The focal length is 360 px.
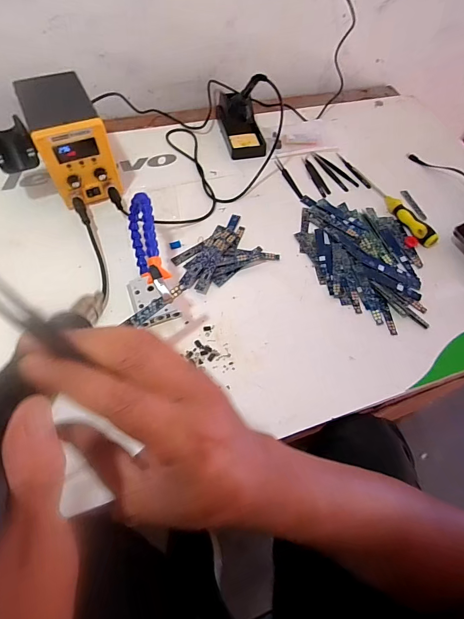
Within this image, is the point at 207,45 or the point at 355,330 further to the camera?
the point at 207,45

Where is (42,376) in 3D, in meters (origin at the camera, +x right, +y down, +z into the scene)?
(-0.086, 0.029, 0.174)

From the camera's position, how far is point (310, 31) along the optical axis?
689 millimetres

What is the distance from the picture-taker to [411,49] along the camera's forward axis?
852mm

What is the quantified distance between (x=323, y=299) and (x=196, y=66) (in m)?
0.562

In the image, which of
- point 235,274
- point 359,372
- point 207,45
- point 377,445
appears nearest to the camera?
point 377,445

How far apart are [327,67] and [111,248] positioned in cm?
63.7

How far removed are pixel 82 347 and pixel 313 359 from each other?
0.348 m

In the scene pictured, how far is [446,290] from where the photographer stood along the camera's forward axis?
603 mm

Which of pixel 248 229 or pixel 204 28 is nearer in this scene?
pixel 248 229

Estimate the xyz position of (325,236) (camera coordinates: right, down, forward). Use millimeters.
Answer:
(155, -123, 567)

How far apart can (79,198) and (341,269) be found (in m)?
0.423

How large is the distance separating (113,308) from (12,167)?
0.254m

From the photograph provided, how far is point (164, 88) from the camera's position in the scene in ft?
2.376

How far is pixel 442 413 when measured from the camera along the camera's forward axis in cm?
98.9

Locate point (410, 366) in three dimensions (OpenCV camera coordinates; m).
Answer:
(0.239, 0.074, 0.471)

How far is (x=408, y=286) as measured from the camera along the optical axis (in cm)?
51.7

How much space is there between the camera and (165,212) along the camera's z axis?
588 mm

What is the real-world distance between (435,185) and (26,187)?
0.749 m

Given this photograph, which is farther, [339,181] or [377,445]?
[339,181]

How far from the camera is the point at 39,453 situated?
156mm

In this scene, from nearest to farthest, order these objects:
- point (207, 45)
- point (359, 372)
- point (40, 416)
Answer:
point (40, 416), point (359, 372), point (207, 45)

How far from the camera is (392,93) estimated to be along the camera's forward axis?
31.90 inches
